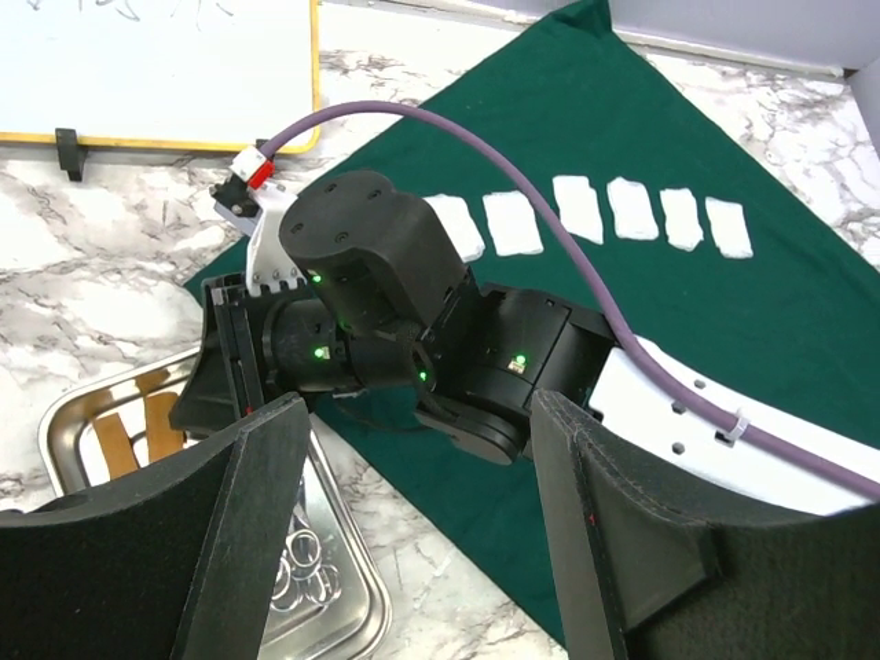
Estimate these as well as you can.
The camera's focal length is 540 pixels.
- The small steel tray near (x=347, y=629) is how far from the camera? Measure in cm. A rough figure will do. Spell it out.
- thirty-nine centimetres
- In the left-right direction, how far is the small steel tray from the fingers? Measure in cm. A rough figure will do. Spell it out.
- six centimetres left
